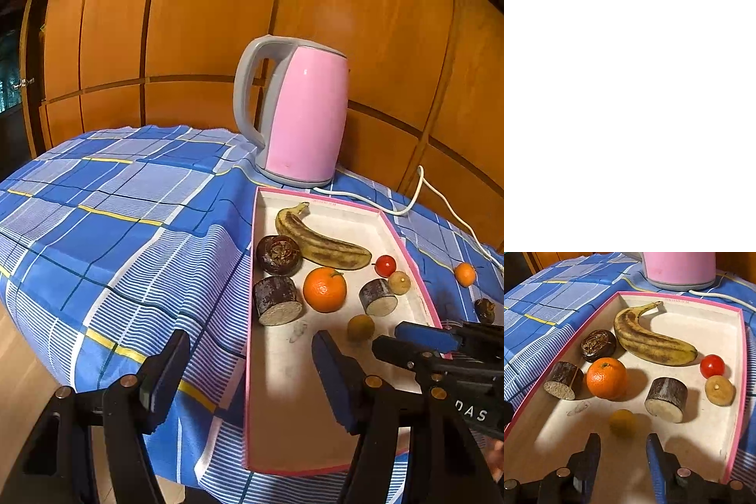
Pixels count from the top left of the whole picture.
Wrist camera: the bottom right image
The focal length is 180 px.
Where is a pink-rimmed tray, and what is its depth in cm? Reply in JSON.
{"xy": [627, 474], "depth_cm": 13.3}
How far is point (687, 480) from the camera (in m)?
0.071
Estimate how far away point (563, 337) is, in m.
0.222
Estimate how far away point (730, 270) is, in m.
0.303
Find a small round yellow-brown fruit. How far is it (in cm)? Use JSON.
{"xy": [623, 422], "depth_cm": 14.4}
